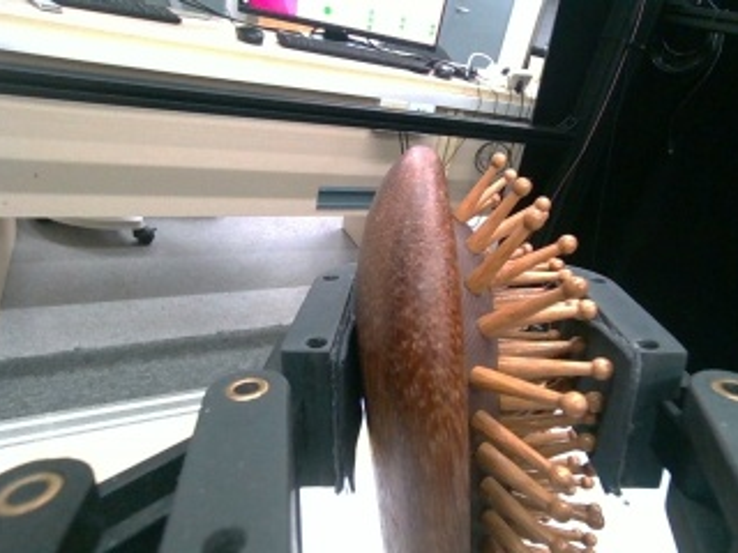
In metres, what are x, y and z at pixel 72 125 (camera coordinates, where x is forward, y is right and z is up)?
(1.112, -0.627, 0.321)

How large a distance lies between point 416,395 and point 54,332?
4.913 feet

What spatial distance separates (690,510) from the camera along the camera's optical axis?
2.73 inches

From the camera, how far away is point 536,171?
1.292 meters

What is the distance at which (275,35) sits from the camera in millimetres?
1381

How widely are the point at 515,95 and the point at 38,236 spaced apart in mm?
1573

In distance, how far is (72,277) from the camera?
5.052 ft

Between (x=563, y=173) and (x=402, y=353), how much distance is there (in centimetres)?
129.7

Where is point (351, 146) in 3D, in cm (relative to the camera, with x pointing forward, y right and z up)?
(137.0, -4.4, 35.4)

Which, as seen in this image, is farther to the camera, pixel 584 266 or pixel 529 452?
pixel 584 266

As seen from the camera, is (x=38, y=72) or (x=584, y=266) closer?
(x=38, y=72)

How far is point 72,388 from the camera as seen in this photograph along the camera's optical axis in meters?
1.193

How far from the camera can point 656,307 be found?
1274mm

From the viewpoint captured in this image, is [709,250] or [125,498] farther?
[709,250]

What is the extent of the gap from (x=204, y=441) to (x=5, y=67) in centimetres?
90.7

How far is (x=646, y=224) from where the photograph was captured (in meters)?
1.291

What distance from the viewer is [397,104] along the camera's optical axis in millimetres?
1320

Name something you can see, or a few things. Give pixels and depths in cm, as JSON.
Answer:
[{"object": "wooden pins", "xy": [531, 346], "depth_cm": 9.3}]
